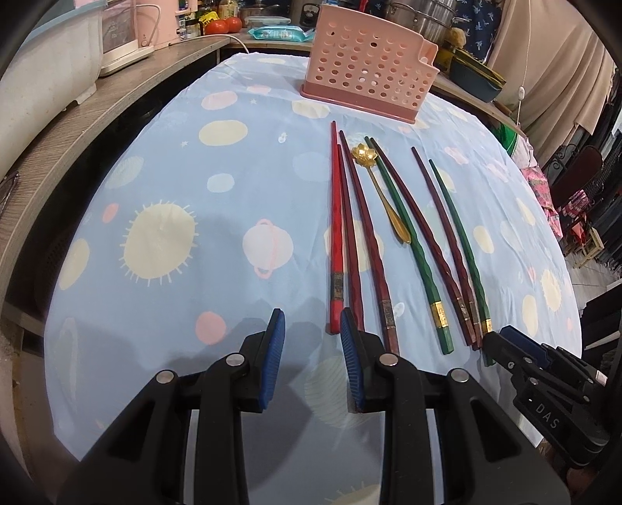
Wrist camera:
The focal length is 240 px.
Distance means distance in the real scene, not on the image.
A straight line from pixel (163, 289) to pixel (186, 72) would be 421mm long.
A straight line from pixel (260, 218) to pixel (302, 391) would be 121mm long.
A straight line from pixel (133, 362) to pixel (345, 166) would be 239mm long.
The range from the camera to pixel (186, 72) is 306mm.
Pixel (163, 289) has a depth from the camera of 133mm.
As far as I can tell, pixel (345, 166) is 221mm from the camera.
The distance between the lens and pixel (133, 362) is 106mm.
